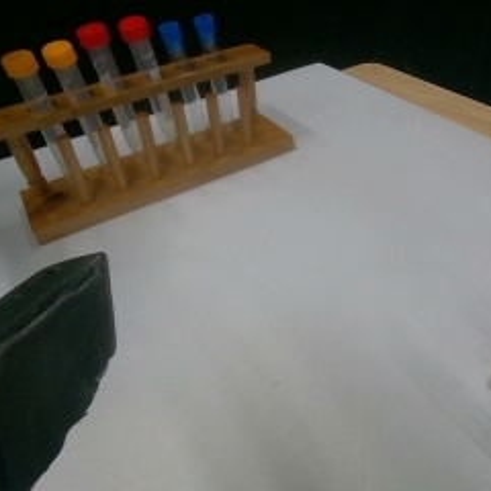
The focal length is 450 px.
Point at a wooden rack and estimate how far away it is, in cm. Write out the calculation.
Pixel: (72, 201)
Edges: (26, 174), (255, 105)
Size in pixels = √((255 - 26)² + (174 - 105)²) = 239 px
Real size ≈ 20.2 cm
Depth = focal length · real size / size in pixels = 450 · 20.2 / 239 = 38.0 cm
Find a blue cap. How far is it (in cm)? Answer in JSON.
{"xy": [170, 33], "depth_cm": 35.2}
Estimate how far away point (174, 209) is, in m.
0.373
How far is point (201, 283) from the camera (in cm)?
30.7
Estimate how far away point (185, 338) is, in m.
0.272
